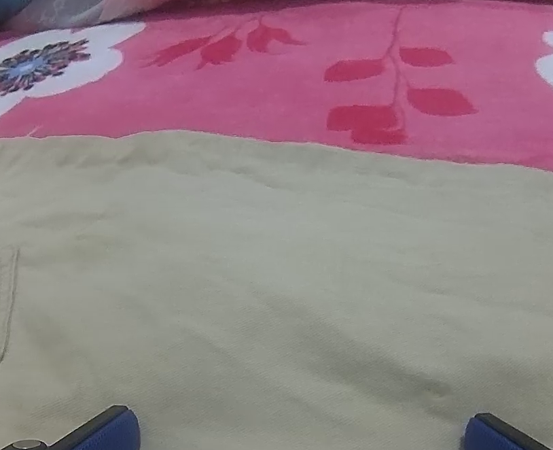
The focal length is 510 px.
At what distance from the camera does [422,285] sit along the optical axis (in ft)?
0.53

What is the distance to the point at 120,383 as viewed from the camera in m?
0.15

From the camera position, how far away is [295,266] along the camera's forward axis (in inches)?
7.00

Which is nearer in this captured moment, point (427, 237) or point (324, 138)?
point (427, 237)

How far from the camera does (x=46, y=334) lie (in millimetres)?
168

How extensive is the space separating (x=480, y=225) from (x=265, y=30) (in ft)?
1.14

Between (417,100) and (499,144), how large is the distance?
7.2 cm

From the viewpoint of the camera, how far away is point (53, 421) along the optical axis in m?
0.14

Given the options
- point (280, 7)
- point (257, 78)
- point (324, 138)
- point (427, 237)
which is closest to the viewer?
point (427, 237)

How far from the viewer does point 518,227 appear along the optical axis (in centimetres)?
17.9

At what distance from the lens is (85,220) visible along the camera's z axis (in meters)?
0.21

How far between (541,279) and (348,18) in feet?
1.29

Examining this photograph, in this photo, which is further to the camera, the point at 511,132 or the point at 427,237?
the point at 511,132

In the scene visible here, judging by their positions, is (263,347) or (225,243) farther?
(225,243)

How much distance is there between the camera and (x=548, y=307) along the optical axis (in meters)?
0.15

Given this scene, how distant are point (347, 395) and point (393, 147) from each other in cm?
17.7

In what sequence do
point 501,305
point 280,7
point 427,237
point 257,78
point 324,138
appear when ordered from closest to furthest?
point 501,305, point 427,237, point 324,138, point 257,78, point 280,7

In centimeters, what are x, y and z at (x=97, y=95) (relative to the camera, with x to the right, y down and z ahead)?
(-14.0, -10.5, 37.8)

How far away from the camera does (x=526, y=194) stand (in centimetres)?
19.5

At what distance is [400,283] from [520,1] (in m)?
0.54

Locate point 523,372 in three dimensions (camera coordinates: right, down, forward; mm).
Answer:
(71, 41, 130)

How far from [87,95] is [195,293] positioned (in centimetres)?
27.5

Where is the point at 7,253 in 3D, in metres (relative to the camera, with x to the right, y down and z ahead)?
(-0.119, 0.009, 0.203)
